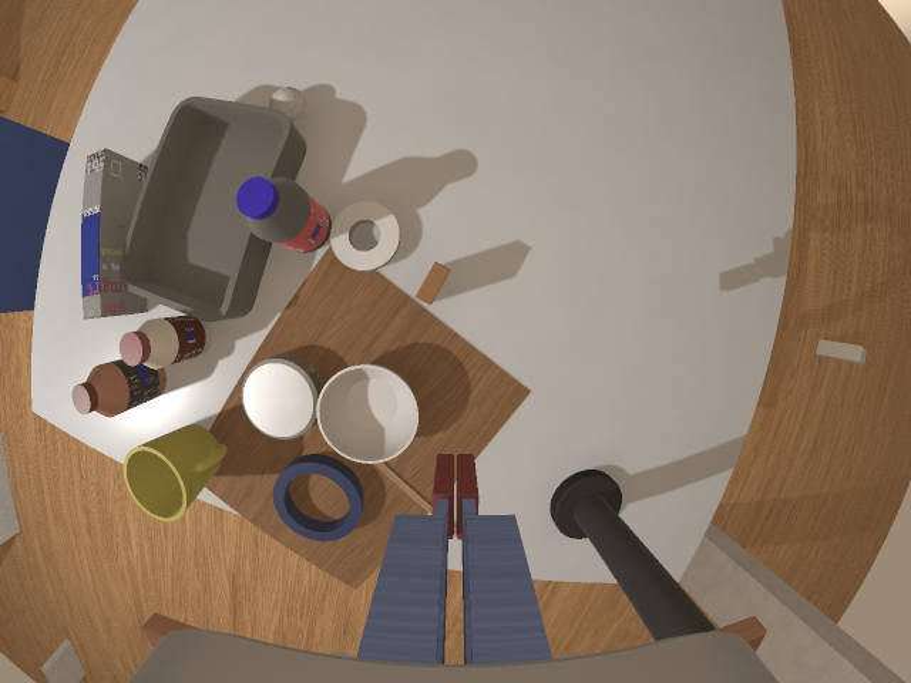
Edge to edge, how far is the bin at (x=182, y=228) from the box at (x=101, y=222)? 0.9cm
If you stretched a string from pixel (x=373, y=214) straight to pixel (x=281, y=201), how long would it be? 11.9cm
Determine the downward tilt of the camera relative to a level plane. 82 deg
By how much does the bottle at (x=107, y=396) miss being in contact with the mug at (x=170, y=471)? 4.2cm
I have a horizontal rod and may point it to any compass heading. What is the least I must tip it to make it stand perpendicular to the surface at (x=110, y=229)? 0 deg
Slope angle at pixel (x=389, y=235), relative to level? 0 deg
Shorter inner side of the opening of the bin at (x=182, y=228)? 13.8cm
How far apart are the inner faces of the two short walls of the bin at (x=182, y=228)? 20.1cm
